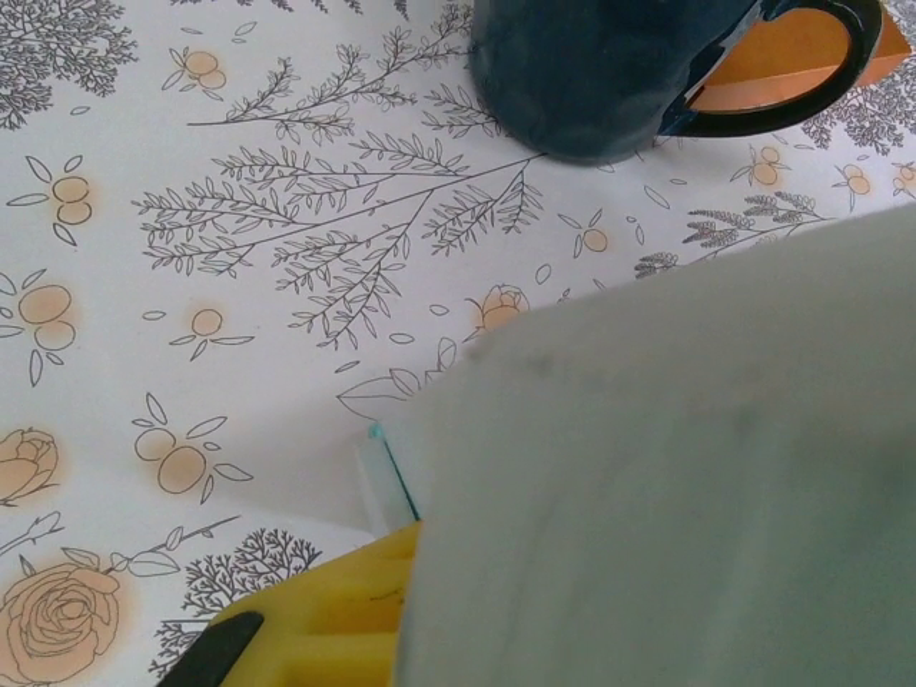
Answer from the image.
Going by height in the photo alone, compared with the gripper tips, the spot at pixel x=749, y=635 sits lower.
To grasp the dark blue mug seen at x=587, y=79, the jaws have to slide right.
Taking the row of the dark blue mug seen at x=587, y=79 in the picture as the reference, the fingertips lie below it.
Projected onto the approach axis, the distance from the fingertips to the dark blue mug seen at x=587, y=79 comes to 0.12 meters.
